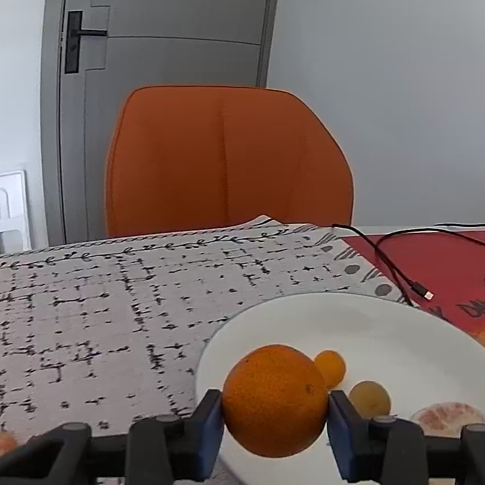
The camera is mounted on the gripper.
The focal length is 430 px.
Operator: Is the 70 mm finger gap wide enough to fit the round orange located at [274, 401]?
Robot: Yes
Operator: To bring the orange padded chair located at [225, 162] to the white plate located at [426, 341], is the motion to the right or to the left in the image?
Robot: Right
Operator: The white plate located at [426, 341] is fixed in place; which horizontal direction should the woven cloth located at [24, 318] be shifted to reach it?
Robot: Right
Operator: If the robot picked up the round orange located at [274, 401], would it need to carry it left or right to reach the white plate located at [426, 341]?
Robot: Right
Operator: Would carrying the orange padded chair located at [225, 162] to the round orange located at [274, 401] move it farther from the camera or closer to the camera?
Robot: Closer
